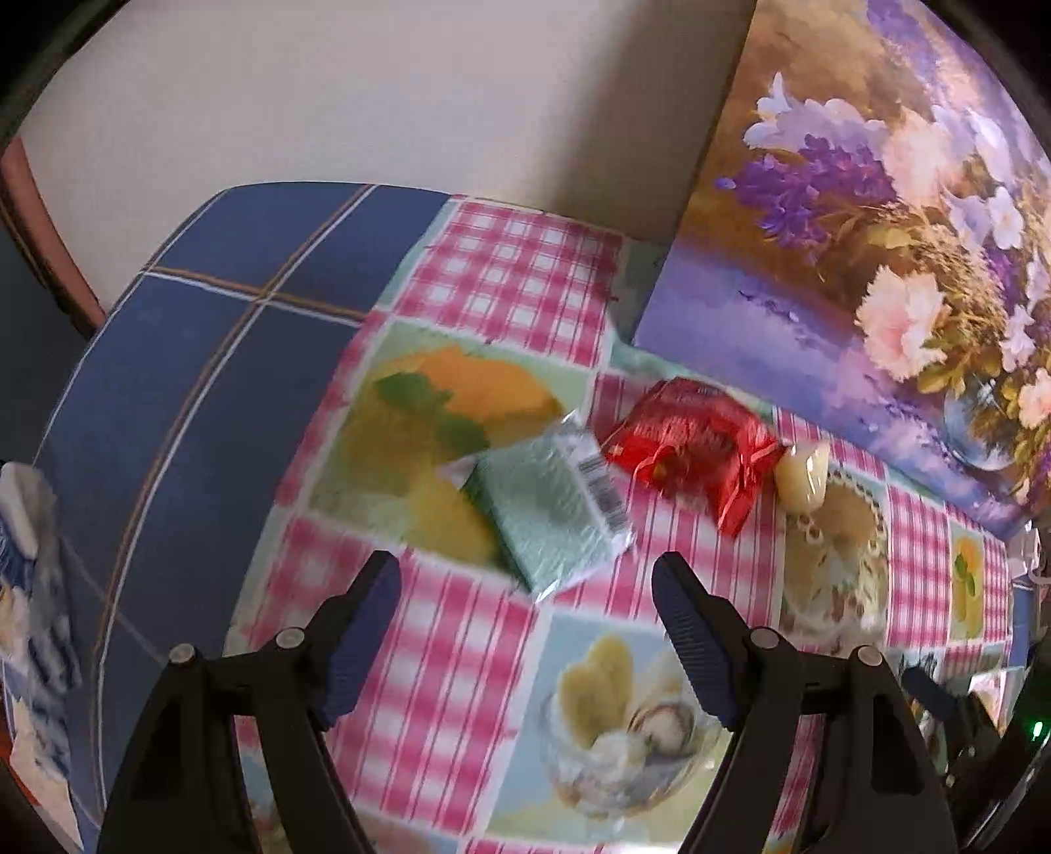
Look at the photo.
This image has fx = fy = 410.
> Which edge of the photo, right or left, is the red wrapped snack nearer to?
Right.
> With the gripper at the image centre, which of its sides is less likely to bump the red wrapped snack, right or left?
Left.
